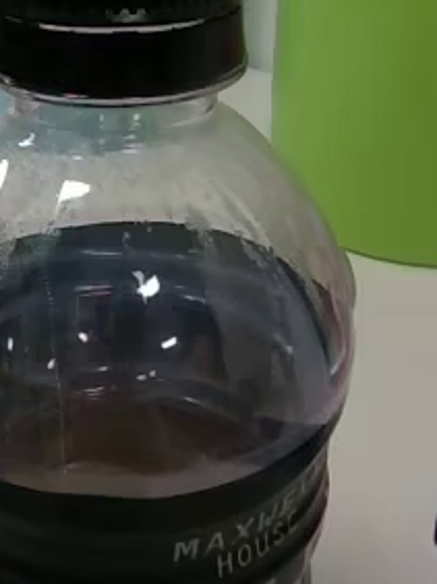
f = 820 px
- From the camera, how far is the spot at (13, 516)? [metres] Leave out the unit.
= 0.100
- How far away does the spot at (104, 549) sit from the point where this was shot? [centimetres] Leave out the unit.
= 10.1
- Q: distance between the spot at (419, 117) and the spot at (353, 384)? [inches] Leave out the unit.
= 4.6
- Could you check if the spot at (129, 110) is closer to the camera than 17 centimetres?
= Yep
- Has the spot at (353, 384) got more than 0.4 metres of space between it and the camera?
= Nope
